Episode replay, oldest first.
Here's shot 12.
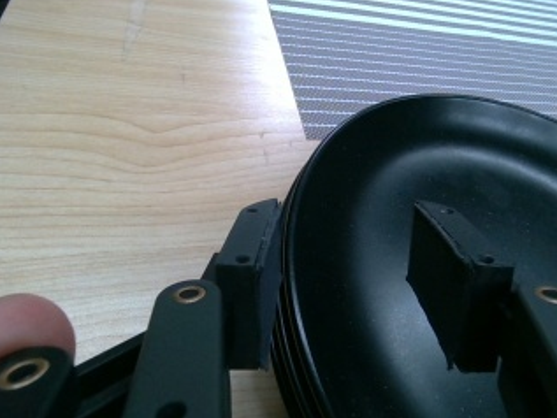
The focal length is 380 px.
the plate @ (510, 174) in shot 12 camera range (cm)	20
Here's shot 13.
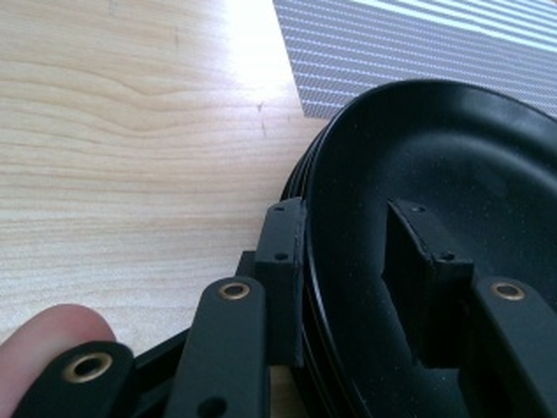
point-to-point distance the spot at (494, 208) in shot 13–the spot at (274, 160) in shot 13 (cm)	12
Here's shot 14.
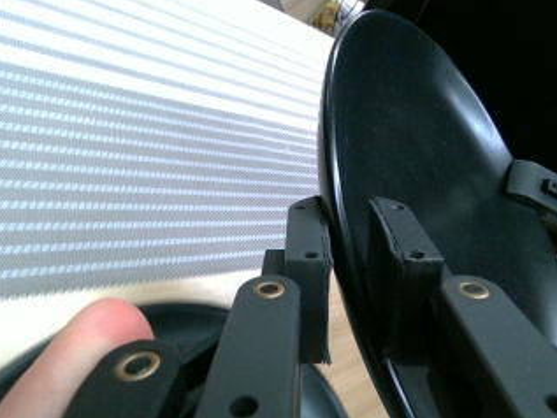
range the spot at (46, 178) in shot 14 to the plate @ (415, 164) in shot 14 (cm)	21
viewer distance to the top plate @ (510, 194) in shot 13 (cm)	20
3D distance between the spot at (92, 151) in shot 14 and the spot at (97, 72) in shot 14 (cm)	7
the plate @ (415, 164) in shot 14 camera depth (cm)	18
